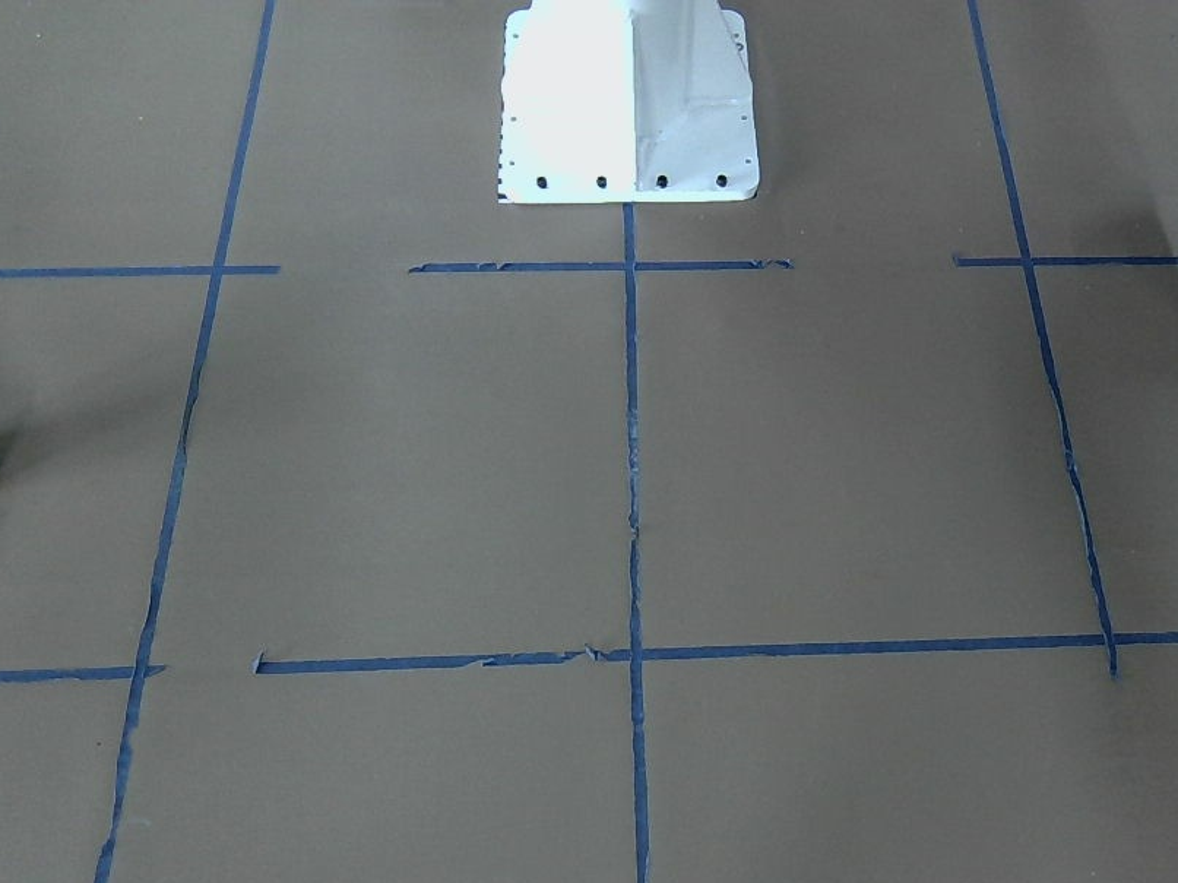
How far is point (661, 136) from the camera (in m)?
1.041
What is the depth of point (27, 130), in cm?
102.7
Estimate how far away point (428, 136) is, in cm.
106.0
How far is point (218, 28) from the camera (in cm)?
110.1
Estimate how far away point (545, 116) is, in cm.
105.7
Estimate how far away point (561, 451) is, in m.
0.914
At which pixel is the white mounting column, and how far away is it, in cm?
(604, 101), 99.7 cm
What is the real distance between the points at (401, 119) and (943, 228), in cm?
57.9
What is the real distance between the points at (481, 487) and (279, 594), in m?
0.189
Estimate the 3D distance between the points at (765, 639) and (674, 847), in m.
0.183
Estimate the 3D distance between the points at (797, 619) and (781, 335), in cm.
28.9
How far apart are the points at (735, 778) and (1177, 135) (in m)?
0.854
